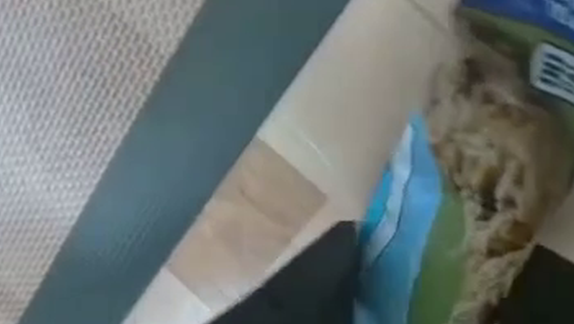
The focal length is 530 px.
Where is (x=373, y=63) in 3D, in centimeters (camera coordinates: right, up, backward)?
(1.7, 1.9, -10.1)

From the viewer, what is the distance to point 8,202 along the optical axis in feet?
0.49

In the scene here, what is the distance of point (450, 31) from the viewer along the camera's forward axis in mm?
93

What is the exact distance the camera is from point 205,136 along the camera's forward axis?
0.12 metres

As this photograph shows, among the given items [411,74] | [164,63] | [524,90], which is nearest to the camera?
[524,90]

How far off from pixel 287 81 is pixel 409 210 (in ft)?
0.13

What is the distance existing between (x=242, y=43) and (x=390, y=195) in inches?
1.78

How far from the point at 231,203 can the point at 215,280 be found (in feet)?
0.07

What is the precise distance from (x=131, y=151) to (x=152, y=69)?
0.02 metres

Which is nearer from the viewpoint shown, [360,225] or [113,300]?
[360,225]

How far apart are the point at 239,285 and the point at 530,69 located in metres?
0.08

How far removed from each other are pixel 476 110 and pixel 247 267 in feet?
0.23

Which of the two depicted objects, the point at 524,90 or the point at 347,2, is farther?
the point at 347,2

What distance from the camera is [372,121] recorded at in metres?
0.10

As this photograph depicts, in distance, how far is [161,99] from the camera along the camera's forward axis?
122 mm

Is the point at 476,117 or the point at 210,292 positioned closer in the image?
the point at 476,117

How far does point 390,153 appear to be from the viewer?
104mm

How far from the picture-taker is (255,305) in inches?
2.80

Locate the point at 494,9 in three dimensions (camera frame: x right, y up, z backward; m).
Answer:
(0.034, 0.025, -0.083)

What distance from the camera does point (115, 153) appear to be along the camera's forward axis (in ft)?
0.43

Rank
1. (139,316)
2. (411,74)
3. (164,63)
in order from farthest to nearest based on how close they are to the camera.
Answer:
(139,316) > (164,63) > (411,74)

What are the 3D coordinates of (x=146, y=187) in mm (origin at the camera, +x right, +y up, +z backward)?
(-32, -6, -131)

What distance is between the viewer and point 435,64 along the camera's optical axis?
0.10 metres
